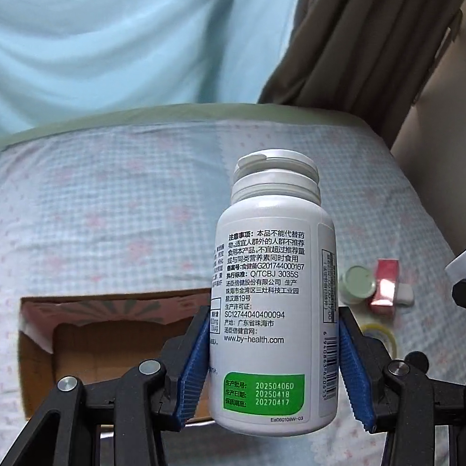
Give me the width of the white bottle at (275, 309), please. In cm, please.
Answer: 4.3
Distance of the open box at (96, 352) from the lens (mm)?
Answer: 364
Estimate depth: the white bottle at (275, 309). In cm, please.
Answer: 8.7
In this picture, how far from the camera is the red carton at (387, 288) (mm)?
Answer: 506
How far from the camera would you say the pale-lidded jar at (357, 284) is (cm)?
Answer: 50.4
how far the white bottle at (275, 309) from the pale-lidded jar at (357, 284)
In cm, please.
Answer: 44.6
